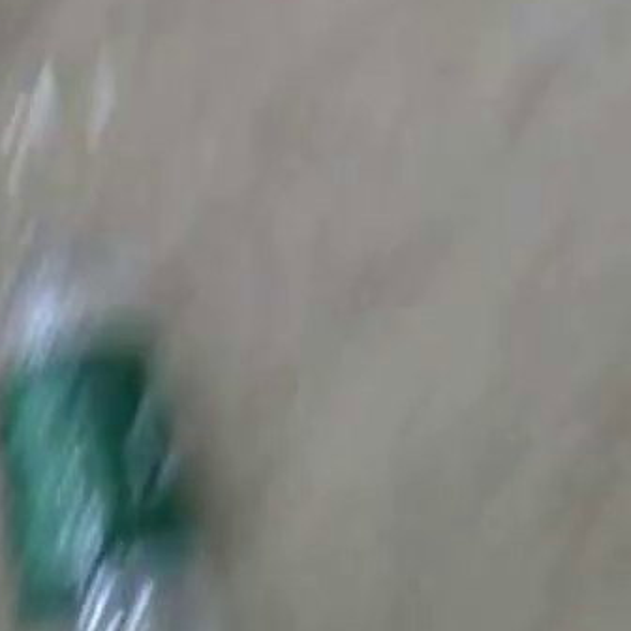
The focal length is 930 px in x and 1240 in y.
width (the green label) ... 6.2 centimetres.
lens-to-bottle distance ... 32.4 centimetres.
